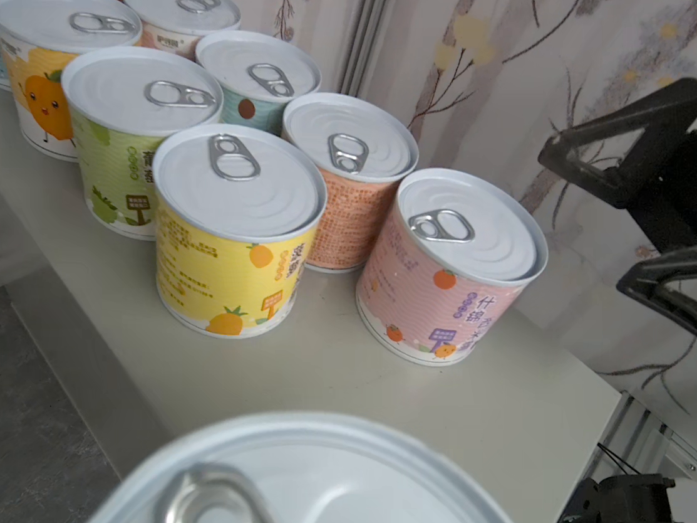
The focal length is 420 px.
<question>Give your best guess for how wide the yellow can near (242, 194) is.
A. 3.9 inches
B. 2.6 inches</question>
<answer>B</answer>
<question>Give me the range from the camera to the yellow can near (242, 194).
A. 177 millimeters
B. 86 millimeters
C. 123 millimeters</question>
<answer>A</answer>
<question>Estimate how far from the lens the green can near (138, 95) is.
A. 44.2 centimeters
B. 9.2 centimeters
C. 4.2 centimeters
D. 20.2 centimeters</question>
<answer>D</answer>
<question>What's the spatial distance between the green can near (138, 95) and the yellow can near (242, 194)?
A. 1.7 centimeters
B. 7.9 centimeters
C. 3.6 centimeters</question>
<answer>B</answer>
